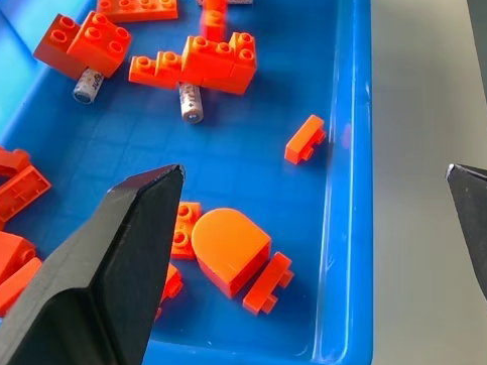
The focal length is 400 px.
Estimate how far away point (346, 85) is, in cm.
22.9
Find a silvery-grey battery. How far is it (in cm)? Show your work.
Location: (189, 92)
Opposite edges: (188, 84), (193, 123)
Size in the image = √((193 - 188)² + (123 - 84)²) = 39 px
Actual size ≈ 2.5 cm
Distance = focal length × actual size / size in the image = 400 × 2.5 / 39 = 25.6 cm
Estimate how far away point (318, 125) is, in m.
0.241
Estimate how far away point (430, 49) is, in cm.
31.1
